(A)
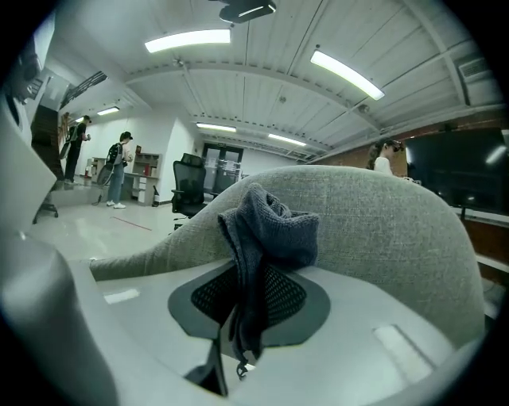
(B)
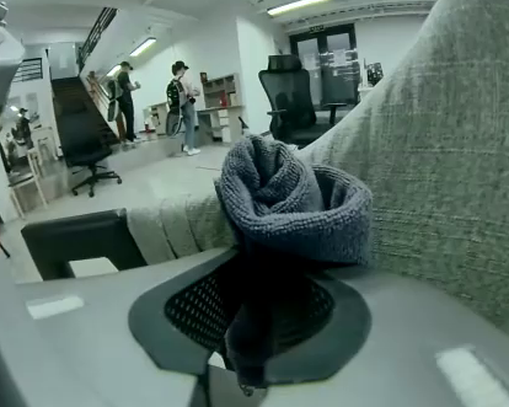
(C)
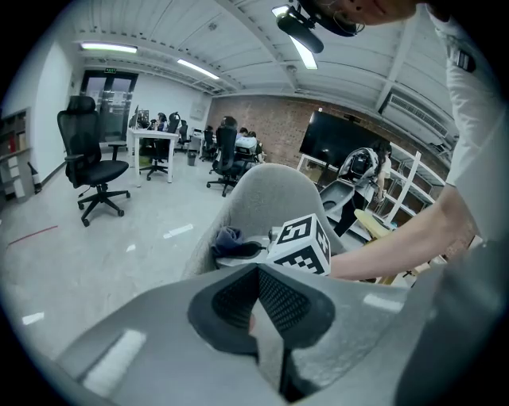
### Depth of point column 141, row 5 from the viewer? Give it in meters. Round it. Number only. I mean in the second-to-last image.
1.5

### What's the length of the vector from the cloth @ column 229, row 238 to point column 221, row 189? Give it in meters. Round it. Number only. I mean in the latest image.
1.9

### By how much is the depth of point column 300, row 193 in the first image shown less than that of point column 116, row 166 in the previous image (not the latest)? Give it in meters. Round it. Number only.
2.2

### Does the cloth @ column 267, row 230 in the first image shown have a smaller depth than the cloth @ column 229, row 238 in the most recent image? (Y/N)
Y

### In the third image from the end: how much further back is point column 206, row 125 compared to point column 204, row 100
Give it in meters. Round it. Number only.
0.6

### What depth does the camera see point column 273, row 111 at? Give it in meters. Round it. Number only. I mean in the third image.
2.8

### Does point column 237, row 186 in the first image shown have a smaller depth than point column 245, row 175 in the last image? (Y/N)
Y

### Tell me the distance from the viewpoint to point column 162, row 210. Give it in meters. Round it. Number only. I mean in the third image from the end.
2.3

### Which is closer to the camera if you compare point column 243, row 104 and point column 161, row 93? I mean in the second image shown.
point column 243, row 104

